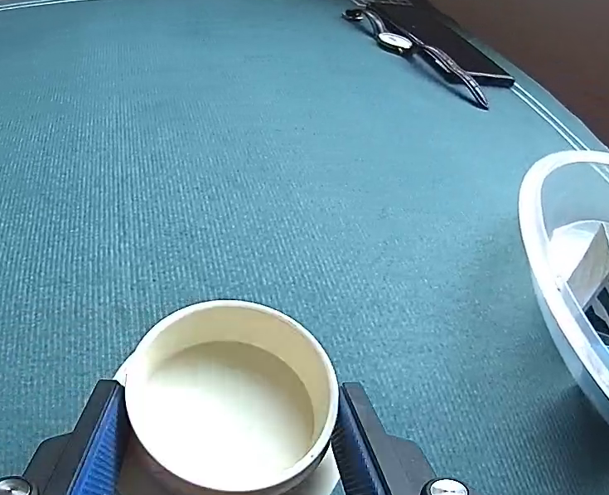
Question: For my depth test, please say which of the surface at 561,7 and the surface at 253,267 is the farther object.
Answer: Farther: the surface at 561,7

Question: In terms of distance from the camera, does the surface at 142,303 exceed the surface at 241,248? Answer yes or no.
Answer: no

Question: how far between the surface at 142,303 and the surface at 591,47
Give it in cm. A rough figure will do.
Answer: They're about 60 cm apart.

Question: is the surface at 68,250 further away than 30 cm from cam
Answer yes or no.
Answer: no

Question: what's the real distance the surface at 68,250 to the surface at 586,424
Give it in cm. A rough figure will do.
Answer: Just about 23 cm.

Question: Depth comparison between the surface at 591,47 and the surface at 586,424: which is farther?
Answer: The surface at 591,47 is farther.

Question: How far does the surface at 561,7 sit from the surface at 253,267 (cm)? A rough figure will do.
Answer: Close to 54 cm.

